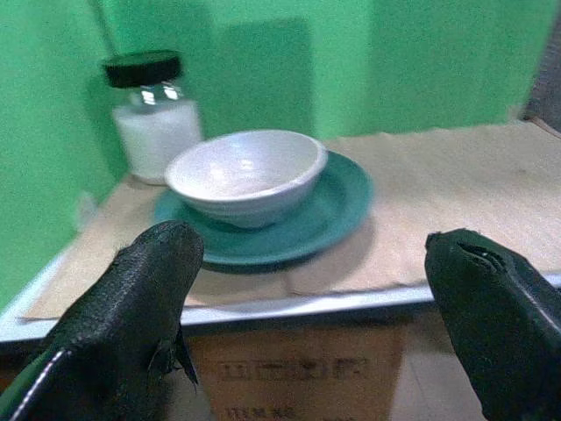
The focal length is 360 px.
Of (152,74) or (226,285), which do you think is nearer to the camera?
(226,285)

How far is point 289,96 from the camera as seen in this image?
1.670ft

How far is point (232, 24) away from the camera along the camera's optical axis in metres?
0.456

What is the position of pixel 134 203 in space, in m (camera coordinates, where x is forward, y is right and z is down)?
(0.419, -0.173, -0.008)

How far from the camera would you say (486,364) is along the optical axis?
0.075 metres

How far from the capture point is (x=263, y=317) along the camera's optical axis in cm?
27.7

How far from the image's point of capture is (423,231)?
0.344 meters

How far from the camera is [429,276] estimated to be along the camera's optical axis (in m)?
0.099

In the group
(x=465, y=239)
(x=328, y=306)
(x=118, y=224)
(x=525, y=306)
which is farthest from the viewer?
(x=118, y=224)

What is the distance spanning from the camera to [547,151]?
467 mm

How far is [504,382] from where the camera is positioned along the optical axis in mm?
70

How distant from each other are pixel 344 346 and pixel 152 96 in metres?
0.422

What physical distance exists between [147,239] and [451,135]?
531 millimetres

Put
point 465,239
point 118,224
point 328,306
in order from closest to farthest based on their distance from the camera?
point 465,239 → point 328,306 → point 118,224

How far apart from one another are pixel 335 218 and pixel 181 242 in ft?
0.889

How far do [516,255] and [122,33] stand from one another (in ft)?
1.689

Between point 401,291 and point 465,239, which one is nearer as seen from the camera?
point 465,239

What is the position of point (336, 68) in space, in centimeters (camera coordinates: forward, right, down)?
(49.4, 7.3, -19.5)

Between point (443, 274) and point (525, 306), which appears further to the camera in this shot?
point (443, 274)

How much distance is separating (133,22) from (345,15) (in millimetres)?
268

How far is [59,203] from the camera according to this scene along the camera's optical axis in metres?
0.359

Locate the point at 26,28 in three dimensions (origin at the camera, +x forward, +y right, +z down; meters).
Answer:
(0.331, -0.236, -0.168)

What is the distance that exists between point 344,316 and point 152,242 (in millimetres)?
225
